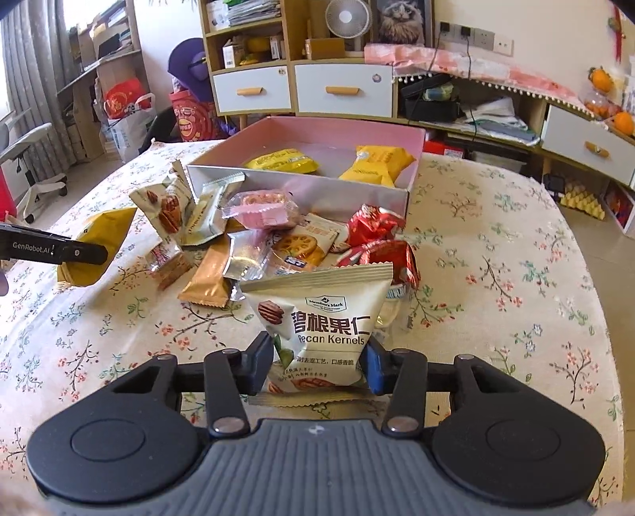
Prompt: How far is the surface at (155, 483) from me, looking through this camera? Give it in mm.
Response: approx. 35 millimetres

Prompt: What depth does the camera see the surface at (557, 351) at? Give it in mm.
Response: approx. 160 millimetres

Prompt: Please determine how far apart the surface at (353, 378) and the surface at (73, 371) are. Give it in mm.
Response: approx. 226 millimetres

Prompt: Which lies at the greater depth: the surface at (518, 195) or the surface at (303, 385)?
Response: the surface at (518, 195)

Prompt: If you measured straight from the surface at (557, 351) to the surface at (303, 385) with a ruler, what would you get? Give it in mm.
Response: approx. 190 millimetres

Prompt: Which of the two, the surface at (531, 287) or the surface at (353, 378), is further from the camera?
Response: the surface at (531, 287)

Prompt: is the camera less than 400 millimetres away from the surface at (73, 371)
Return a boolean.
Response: true

